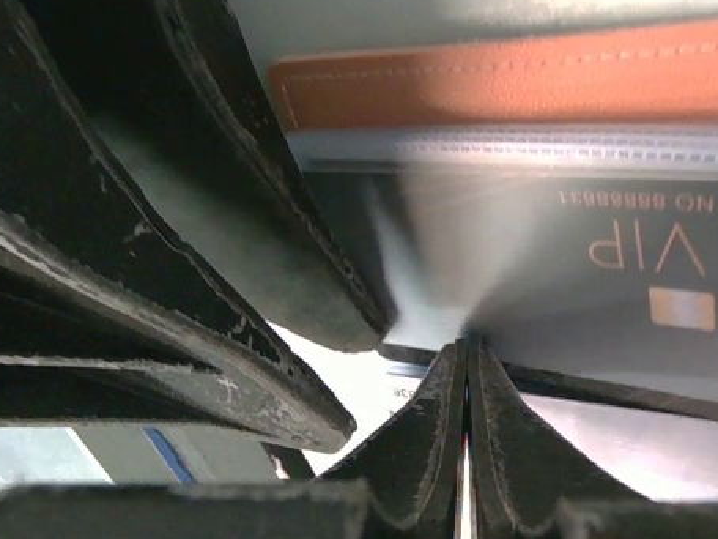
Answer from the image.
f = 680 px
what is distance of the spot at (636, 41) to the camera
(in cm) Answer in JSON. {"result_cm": 9.9}
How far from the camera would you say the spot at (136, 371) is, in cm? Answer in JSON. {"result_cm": 13.6}
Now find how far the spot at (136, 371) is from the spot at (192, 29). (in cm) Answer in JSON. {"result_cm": 6.4}
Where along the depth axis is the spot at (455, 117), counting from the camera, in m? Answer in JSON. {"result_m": 0.123}
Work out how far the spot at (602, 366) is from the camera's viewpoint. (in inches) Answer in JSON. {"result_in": 5.1}
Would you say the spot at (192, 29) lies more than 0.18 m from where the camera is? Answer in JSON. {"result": false}
